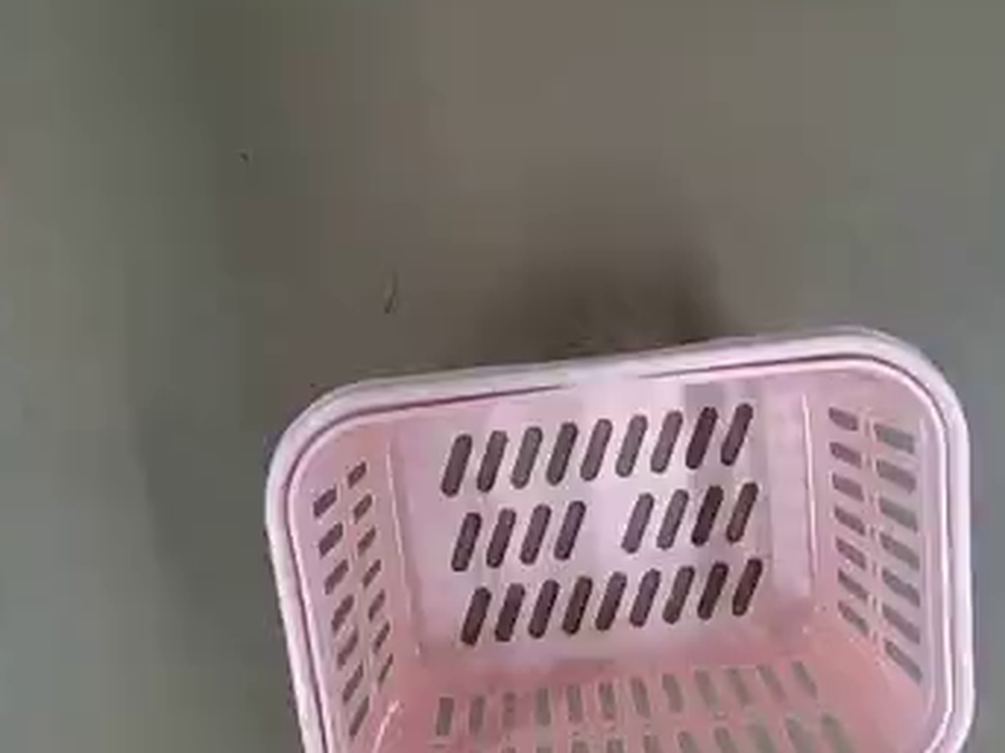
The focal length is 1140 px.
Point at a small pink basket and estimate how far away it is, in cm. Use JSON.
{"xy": [649, 596], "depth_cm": 61.2}
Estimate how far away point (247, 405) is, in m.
0.589
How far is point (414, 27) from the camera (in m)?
0.547
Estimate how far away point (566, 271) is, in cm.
57.2
